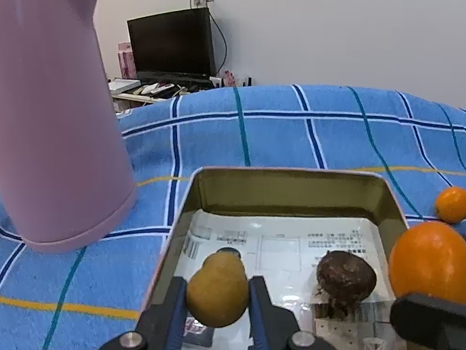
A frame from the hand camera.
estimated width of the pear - 1 inch
